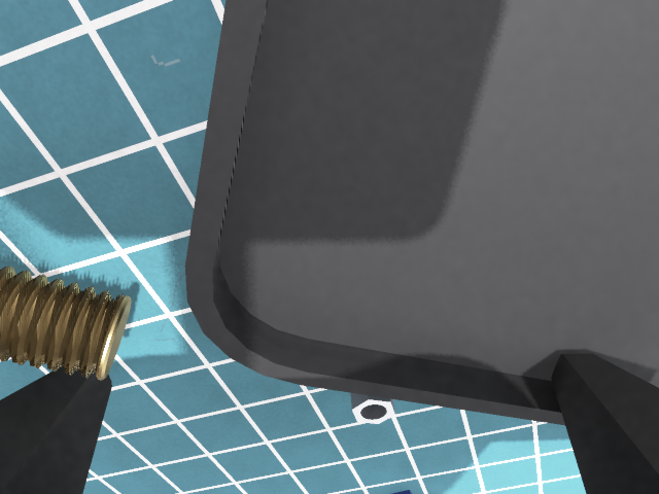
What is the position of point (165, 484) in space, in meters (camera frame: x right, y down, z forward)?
(-0.050, 0.072, 0.146)

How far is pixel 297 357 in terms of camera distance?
9.8 cm

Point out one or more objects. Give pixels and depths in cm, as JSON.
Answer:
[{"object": "nut", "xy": [372, 411], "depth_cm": 12.1}]

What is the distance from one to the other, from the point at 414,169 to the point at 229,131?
31mm

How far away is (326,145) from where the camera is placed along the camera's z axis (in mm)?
75

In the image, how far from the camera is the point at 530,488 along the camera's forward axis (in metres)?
0.156

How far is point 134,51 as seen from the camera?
0.068 metres

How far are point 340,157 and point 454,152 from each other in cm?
1.8

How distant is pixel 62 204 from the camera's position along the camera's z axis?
0.274 feet

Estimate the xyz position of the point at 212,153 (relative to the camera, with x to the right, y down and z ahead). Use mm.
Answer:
(-16, -13, 66)

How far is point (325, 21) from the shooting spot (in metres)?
0.064

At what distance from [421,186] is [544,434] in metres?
0.096

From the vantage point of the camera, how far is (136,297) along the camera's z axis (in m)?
0.098

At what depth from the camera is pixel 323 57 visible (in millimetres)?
67

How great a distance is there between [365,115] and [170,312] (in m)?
0.059
